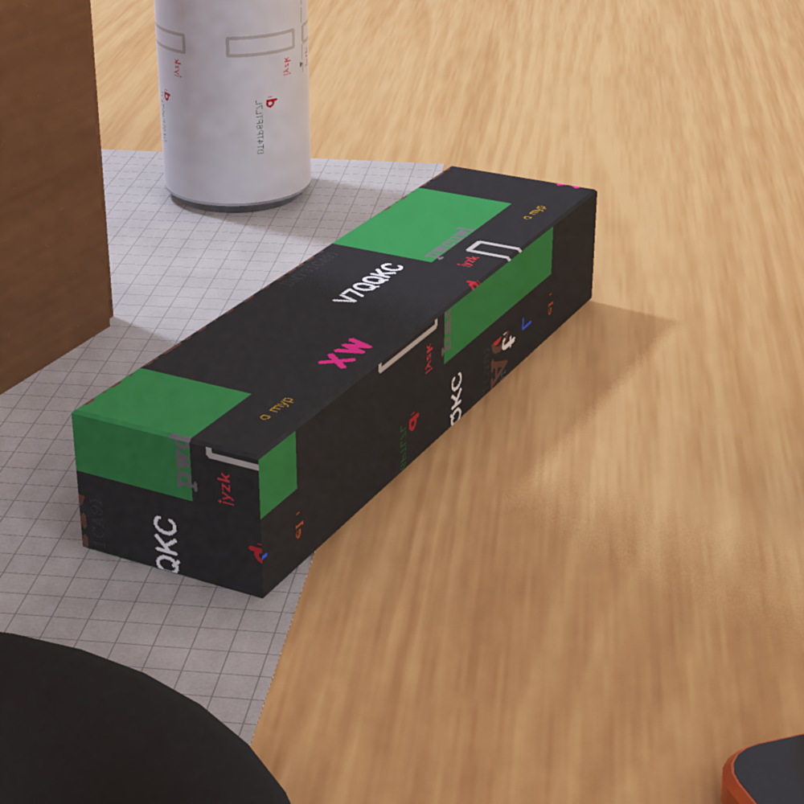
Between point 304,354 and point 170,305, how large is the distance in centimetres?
13.2

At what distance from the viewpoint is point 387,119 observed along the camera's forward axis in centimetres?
73.8

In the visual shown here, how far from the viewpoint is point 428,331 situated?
0.457 m

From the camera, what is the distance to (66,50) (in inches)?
19.60

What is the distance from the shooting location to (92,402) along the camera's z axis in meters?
0.413

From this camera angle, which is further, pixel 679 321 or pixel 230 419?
pixel 679 321

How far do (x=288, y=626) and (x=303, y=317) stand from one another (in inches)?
3.73

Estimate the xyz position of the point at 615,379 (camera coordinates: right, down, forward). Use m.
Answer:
(0.061, -0.007, 0.512)

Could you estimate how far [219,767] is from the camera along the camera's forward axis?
1.053ft

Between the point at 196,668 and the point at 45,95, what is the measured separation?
7.40 inches

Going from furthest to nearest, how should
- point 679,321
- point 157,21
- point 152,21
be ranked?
point 152,21, point 157,21, point 679,321

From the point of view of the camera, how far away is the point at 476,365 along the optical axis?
0.490 metres

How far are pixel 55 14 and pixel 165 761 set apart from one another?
0.242m

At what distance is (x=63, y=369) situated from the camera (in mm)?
517

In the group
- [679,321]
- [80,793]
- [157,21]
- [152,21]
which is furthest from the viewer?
[152,21]

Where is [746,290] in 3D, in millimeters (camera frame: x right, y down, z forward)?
(110, -35, 572)

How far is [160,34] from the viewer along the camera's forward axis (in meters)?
0.618

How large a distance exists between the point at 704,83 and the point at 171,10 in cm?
27.7

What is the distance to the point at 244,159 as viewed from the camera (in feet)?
2.043

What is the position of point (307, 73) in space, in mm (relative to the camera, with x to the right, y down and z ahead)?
(-33, -116, 632)

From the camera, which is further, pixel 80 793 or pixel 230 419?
pixel 230 419

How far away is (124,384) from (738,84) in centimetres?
44.2

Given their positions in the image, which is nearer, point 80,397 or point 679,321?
point 80,397
